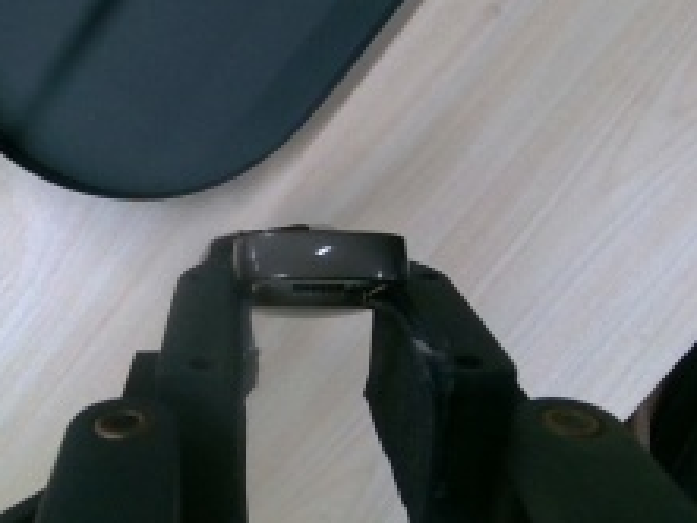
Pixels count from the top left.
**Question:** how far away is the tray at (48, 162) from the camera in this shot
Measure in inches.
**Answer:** Approximately 9.6 in

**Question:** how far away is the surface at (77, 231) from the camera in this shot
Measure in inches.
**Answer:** Approximately 9.8 in

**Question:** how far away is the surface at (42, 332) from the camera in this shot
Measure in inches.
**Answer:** Approximately 9.9 in

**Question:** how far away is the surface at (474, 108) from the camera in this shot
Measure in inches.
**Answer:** Approximately 10.7 in

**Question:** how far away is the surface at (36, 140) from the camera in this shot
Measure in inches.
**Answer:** Approximately 9.5 in

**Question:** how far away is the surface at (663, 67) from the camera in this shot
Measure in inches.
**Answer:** Approximately 11.2 in

